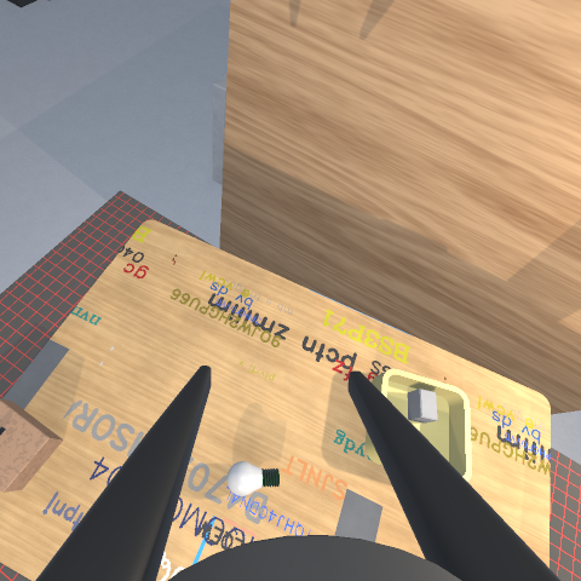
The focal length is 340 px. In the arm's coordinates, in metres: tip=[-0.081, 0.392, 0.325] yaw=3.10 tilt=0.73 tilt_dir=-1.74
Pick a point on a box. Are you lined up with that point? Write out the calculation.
Box: pixel (10, 448)
Spot straight below the gripper: (237, 428)
Offset right in the picture ≈ -0.208 m
Offset up in the picture ≈ -0.030 m
Picture right, in the arm's axes = (cos(yaw), sin(yaw)) = (cos(3.10), sin(3.10)) = (-0.999, 0.042)
Picture up, in the arm's axes = (-sin(yaw), cos(yaw)) = (-0.042, -0.999)
Move = offset right · picture right + offset up · picture up = -0.208 · (-0.999, 0.042) + (-0.030) · (-0.042, -0.999) = (0.209, 0.021) m
Goal = tip + move = (-0.081, 0.392) + (0.209, 0.021) = (0.128, 0.413) m
Distance to move = √(0.209² + 0.021²) = 0.210 m
Lined up (within 0.02 m)? 0.210 ≥ 0.02, so no
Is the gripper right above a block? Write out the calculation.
Block: pixel (421, 406)
Spot straight below the gripper: (237, 428)
Offset right in the picture ≈ 0.198 m
Offset up in the picture ≈ 0.030 m
Picture right, in the arm's axes = (cos(yaw), sin(yaw)) = (cos(3.10), sin(3.10)) = (-0.999, 0.042)
Picture up, in the arm's axes = (-sin(yaw), cos(yaw)) = (-0.042, -0.999)
Move = offset right · picture right + offset up · picture up = 0.198 · (-0.999, 0.042) + 0.030 · (-0.042, -0.999) = (-0.199, -0.022) m
Goal = tip + move = (-0.081, 0.392) + (-0.199, -0.022) = (-0.280, 0.370) m
Distance to move = √((-0.199)² + (-0.022)²) = 0.200 m
Lined up (within 0.02 m)? 0.200 ≥ 0.02, so no
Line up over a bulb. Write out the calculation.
Bulb: pixel (251, 478)
Spot straight below the gripper: (237, 428)
Offset right in the picture ≈ 0.013 m
Offset up in the picture ≈ -0.047 m
Picture right, in the arm's axes = (cos(yaw), sin(yaw)) = (cos(3.10), sin(3.10)) = (-0.999, 0.042)
Picture up, in the arm's axes = (-sin(yaw), cos(yaw)) = (-0.042, -0.999)
Move = offset right · picture right + offset up · picture up = 0.013 · (-0.999, 0.042) + (-0.047) · (-0.042, -0.999) = (-0.011, 0.047) m
Goal = tip + move = (-0.081, 0.392) + (-0.011, 0.047) = (-0.092, 0.439) m
Distance to move = √((-0.011)² + 0.047²) = 0.048 m
Already lined up (within 0.02 m)? 0.048 ≥ 0.02, so no
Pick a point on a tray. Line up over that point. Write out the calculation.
Tray: pixel (449, 415)
Spot straight below the gripper: (237, 428)
Offset right in the picture ≈ 0.248 m
Offset up in the picture ≈ 0.025 m
Picture right, in the arm's axes = (cos(yaw), sin(yaw)) = (cos(3.10), sin(3.10)) = (-0.999, 0.042)
Picture up, in the arm's axes = (-sin(yaw), cos(yaw)) = (-0.042, -0.999)
Move = offset right · picture right + offset up · picture up = 0.248 · (-0.999, 0.042) + 0.025 · (-0.042, -0.999) = (-0.249, -0.015) m
Goal = tip + move = (-0.081, 0.392) + (-0.249, -0.015) = (-0.330, 0.377) m
Distance to move = √((-0.249)² + (-0.015)²) = 0.249 m
Already lined up (within 0.02 m)? 0.249 ≥ 0.02, so no
